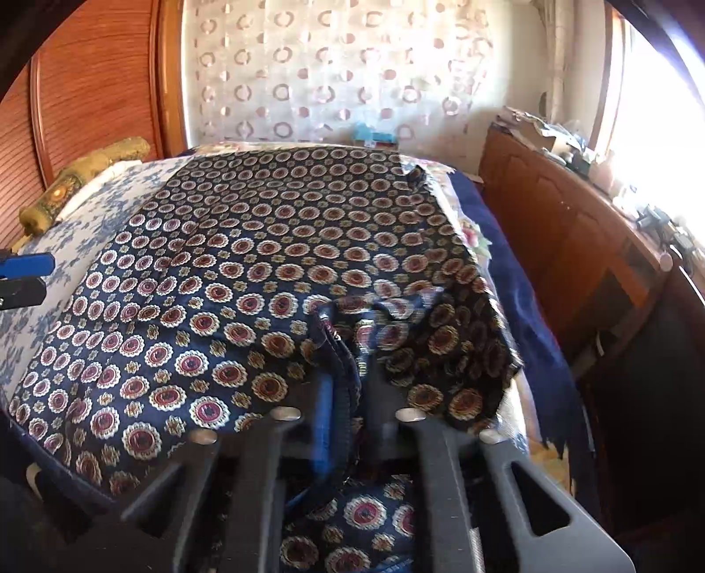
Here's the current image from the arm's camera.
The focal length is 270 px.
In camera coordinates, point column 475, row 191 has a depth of 1046 mm.
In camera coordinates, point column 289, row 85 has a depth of 1491 mm.
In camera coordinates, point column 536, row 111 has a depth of 1343 mm.
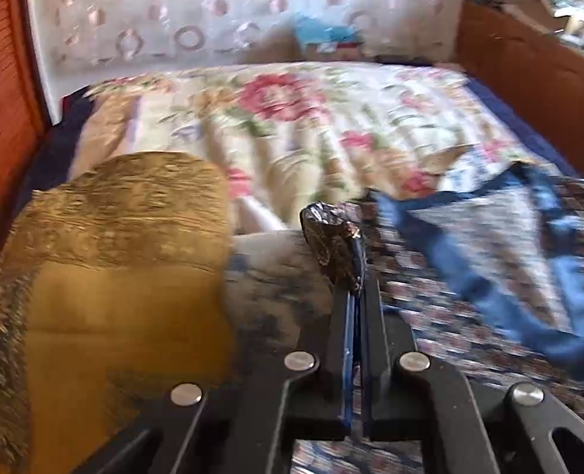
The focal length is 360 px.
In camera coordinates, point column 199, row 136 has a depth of 844 mm.
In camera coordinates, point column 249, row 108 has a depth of 934 mm.
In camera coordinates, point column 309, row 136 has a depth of 835 mm.
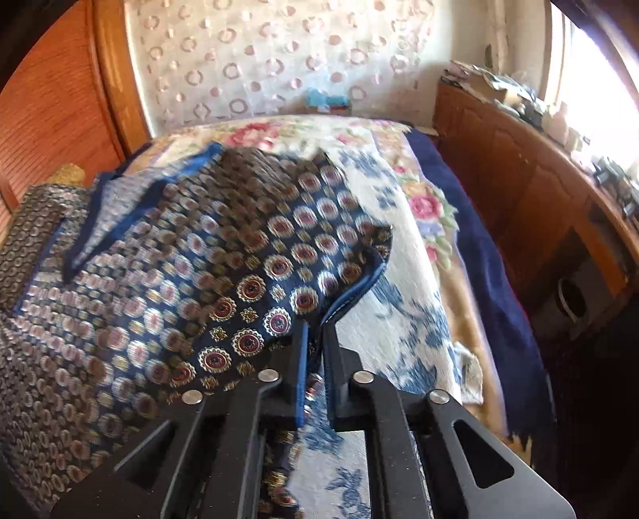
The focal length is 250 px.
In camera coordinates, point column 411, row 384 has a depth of 110 mm.
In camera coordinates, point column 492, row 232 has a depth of 1023 mm.
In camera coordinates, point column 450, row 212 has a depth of 596 mm.
